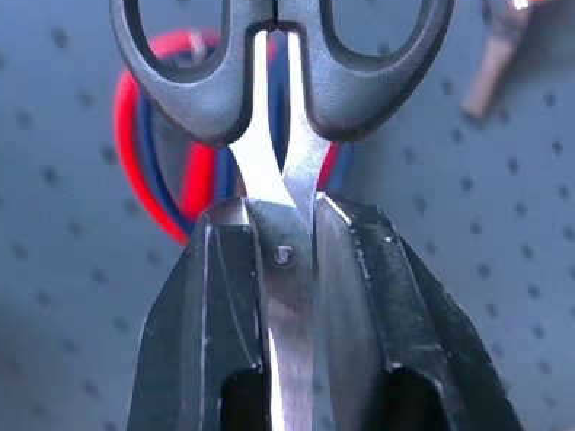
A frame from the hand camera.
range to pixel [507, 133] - 28 centimetres.
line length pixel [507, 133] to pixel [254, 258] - 23 centimetres.
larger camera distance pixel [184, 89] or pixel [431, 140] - Pixel [431, 140].
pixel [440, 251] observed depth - 29 centimetres.
